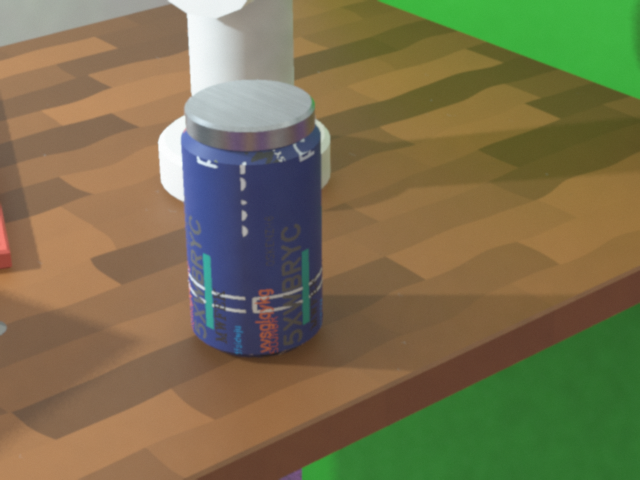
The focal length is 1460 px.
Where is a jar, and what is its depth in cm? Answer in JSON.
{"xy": [253, 216], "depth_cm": 80.7}
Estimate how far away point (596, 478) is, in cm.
138.6
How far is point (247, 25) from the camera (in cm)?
98.2
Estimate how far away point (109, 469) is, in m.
0.76
